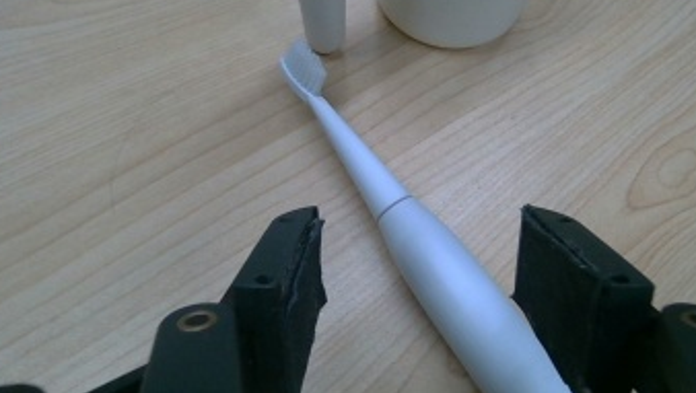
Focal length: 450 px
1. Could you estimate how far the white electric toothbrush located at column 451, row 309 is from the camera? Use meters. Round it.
0.14 meters
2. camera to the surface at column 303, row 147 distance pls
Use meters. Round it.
0.18 meters
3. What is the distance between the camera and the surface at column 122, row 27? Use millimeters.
210 millimeters
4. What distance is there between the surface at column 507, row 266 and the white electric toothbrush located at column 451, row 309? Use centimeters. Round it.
4 centimeters
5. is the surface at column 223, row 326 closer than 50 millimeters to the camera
No
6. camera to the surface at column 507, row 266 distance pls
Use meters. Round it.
0.16 meters
